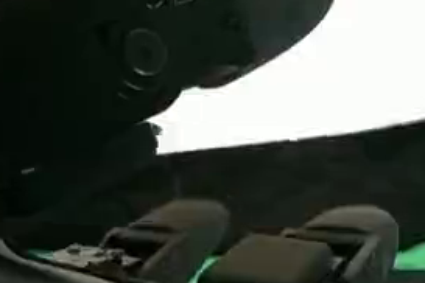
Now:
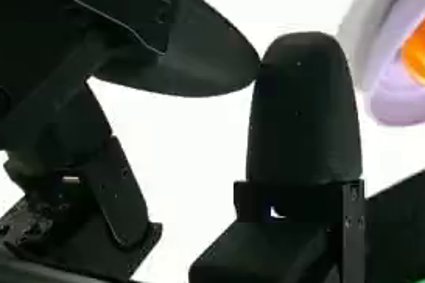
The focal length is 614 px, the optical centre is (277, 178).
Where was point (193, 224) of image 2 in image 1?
[340, 51]
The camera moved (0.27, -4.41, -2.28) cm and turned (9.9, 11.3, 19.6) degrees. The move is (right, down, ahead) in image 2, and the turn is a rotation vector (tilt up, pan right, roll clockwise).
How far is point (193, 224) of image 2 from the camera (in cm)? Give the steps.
Same point in image 1: (340, 51)
Lens distortion: small
Corrected for the turn = (340, 51) rotated by (-9.9, -11.3, -19.6) degrees = (193, 164)
Parallax in y = 164 - 224 = -60 px
Pixels from centre = 164 - 178 = -14 px
Depth = (focal length * move down - pixels from centre * move ahead) / parallax = (614 * (-4.41) - (-14) * (-2.28)) / (-60) = (-2707.74 - 31.92) / (-60) = -2739.66 / (-60) = 45.7 cm
